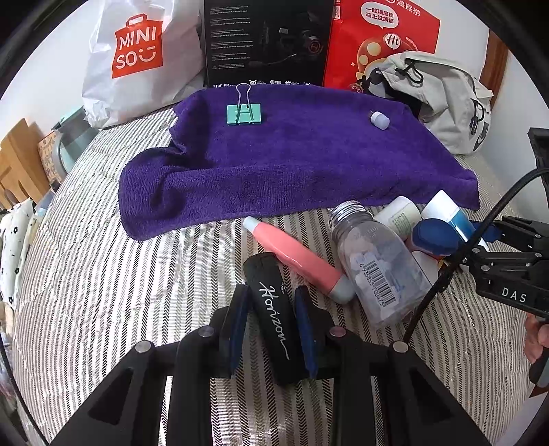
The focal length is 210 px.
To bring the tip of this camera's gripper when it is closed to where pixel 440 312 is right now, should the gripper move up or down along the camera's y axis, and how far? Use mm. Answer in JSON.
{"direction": "down", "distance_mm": 23}

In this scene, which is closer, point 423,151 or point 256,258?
point 256,258

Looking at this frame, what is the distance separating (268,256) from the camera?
0.432 feet

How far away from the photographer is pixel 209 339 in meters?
0.070

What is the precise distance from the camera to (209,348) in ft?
0.221

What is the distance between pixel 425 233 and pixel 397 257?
1.28 inches

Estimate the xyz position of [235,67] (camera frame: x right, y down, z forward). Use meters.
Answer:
(-0.061, -0.296, 0.272)

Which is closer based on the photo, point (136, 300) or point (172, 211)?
point (136, 300)

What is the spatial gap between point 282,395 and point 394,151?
28.1 centimetres

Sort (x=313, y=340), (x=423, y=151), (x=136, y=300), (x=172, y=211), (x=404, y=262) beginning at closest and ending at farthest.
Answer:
(x=313, y=340)
(x=404, y=262)
(x=136, y=300)
(x=172, y=211)
(x=423, y=151)

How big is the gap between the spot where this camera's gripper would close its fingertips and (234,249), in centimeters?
3.9

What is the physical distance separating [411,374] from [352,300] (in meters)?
0.078

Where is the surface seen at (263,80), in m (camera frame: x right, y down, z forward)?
(-0.014, -0.283, 0.299)

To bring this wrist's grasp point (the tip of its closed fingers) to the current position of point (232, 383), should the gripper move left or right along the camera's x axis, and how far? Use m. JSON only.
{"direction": "left", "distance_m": 0.021}

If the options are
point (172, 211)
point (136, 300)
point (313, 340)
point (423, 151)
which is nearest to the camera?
point (313, 340)

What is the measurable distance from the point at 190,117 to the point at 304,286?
0.678 feet

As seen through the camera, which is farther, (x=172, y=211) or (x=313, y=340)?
(x=172, y=211)

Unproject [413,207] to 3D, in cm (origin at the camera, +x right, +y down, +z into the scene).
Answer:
(10.0, -2.2, 12.3)

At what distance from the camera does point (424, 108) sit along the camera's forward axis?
244mm

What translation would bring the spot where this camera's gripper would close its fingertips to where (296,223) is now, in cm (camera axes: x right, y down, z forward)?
(1.9, -4.6, 2.7)

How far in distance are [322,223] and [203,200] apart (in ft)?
0.298

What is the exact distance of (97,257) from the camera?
0.439 feet

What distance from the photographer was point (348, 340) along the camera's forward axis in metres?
0.069

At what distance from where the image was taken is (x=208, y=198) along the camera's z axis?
0.143m

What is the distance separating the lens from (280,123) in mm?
233

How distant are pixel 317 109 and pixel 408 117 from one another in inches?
6.09

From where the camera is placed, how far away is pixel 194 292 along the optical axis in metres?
0.126
